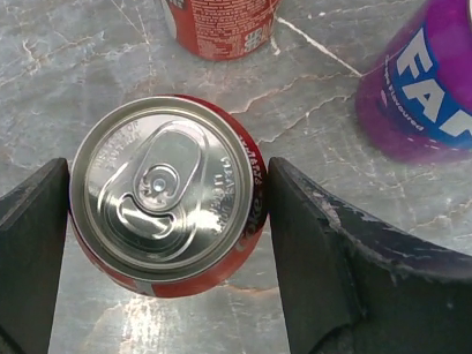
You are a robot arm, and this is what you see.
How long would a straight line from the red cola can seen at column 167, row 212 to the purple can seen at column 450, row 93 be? Approximately 10.1 cm
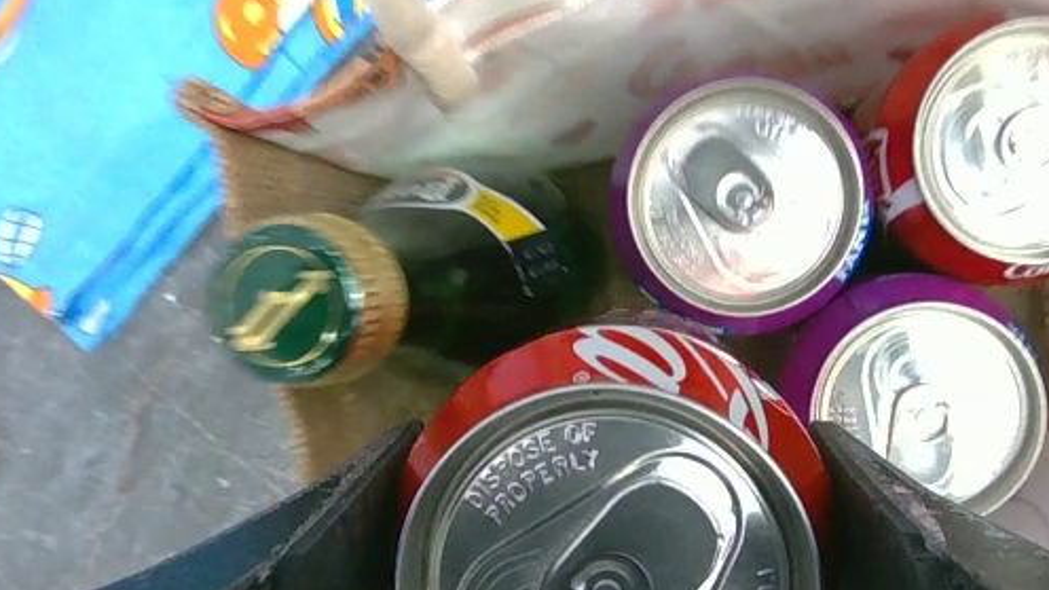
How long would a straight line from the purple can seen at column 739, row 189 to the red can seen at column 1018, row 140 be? Approximately 6.3 cm
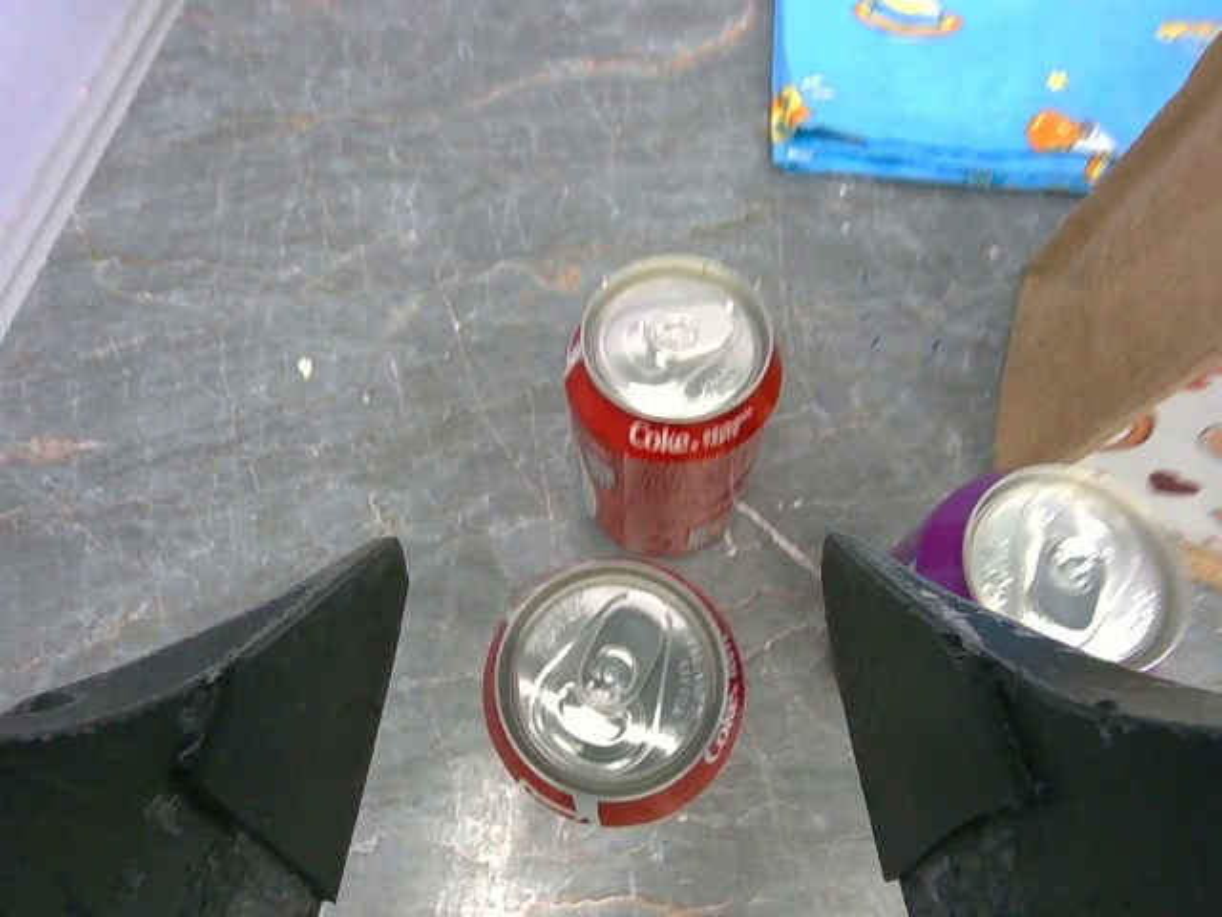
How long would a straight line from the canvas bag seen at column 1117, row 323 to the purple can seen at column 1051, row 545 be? Approximately 11.2 cm
